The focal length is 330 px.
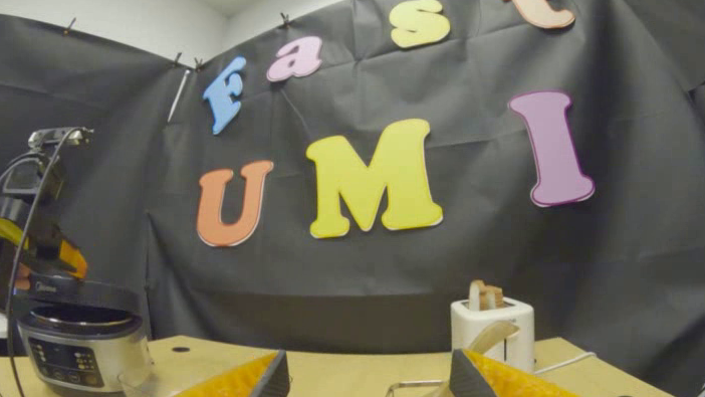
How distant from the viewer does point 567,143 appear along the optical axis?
0.630 m

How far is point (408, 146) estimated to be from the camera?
0.821 metres

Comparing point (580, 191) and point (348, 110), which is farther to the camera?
point (348, 110)

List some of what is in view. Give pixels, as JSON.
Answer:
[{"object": "wooden spoon", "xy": [491, 337]}, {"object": "rice cooker", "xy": [81, 341]}]

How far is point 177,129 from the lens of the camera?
4.196 feet

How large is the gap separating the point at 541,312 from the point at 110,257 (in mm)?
1358

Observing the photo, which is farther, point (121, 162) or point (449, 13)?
point (121, 162)

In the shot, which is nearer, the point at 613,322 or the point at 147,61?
the point at 613,322

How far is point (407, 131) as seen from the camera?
32.78 inches

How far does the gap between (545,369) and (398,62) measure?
0.947 m

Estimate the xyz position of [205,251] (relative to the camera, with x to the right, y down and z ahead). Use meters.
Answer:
(-0.507, 0.194, 1.045)

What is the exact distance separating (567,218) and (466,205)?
0.237m

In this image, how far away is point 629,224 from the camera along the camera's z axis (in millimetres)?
534

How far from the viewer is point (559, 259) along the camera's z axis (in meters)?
0.606

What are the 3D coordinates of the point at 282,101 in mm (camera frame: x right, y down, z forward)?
(-232, -376, 1054)

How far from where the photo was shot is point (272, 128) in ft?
3.423

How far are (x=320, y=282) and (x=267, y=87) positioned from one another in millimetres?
792

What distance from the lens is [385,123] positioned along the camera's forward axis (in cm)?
87.3
